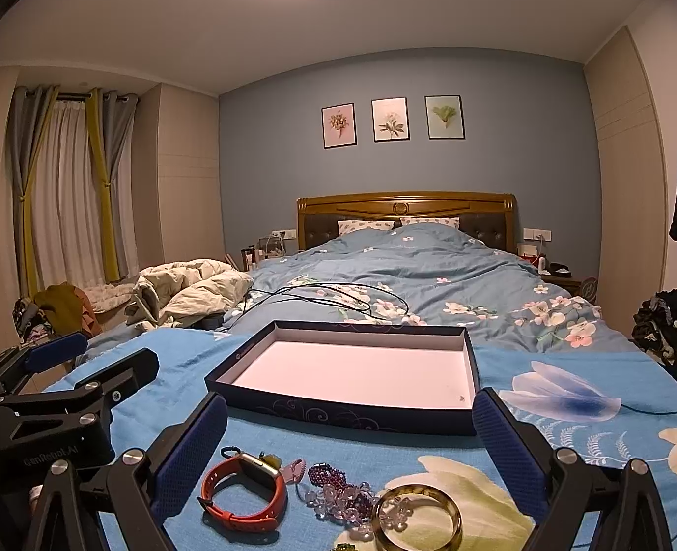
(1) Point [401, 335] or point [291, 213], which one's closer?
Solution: Point [401, 335]
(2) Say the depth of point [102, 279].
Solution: 7 ft
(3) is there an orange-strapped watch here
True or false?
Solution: True
